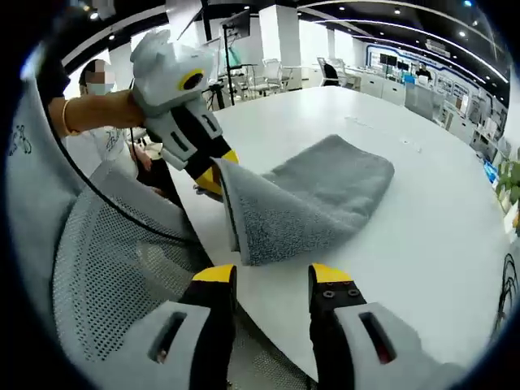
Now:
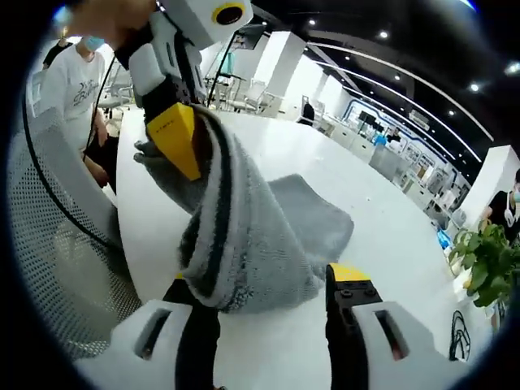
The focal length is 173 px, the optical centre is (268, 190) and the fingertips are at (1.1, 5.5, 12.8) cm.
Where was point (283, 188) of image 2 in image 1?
[322, 149]
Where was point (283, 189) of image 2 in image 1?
[323, 150]
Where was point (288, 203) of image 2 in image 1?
[327, 162]
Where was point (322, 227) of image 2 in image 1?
[361, 175]
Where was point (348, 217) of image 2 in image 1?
[387, 161]
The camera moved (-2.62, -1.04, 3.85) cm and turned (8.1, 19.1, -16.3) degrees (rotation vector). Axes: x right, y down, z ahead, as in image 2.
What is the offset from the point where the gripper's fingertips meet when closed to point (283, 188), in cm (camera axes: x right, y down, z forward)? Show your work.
Match in image 1: (322, 149)
Lens distortion: too large to triangulate
Depth by eye ≈ 32.8 cm
Right of the camera = (x - centre x) * depth / focal length = (283 - 268) * 32.8 / 173 = 2.8 cm
Down from the camera = (y - centre y) * depth / focal length = (188 - 190) * 32.8 / 173 = -0.4 cm
Offset = (right, down, depth) - fingertips = (2.8, -0.4, 32.8) - (1.1, 5.5, 12.8) = (1.7, -5.9, 20.0) cm
Between the fingers? no
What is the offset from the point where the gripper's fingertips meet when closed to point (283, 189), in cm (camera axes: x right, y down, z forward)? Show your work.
Match in image 1: (323, 150)
Lens distortion: too large to triangulate
Depth by eye ≈ 32.4 cm
Right of the camera = (x - centre x) * depth / focal length = (283 - 268) * 32.4 / 173 = 2.8 cm
Down from the camera = (y - centre y) * depth / focal length = (189 - 190) * 32.4 / 173 = -0.2 cm
Offset = (right, down, depth) - fingertips = (2.8, -0.2, 32.4) - (1.1, 5.5, 12.8) = (1.7, -5.7, 19.6) cm
Between the fingers? no
